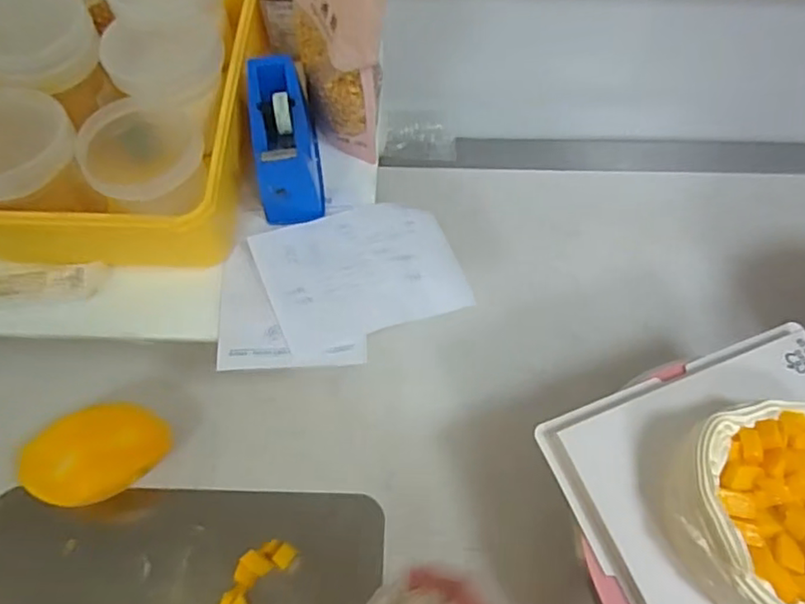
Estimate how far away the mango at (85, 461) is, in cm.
62.0
